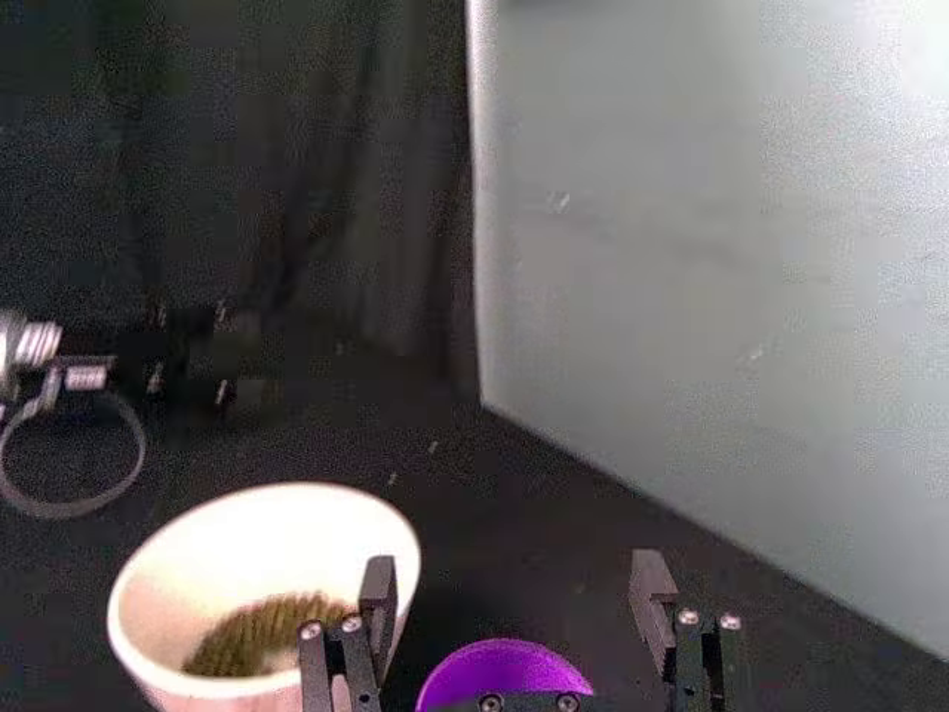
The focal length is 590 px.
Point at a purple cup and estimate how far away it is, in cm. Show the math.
Location: (501, 666)
Endpoints: (427, 678), (570, 664)
Apparent span = sqrt((570 - 427)^2 + (678 - 664)^2) = 144 px
Physical span ≈ 5.7 cm
Depth = focal length * physical span / apparent span = 590 * 5.7 / 144 = 23.4 cm
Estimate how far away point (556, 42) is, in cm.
80.9
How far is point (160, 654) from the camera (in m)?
0.258
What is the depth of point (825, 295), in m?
0.611
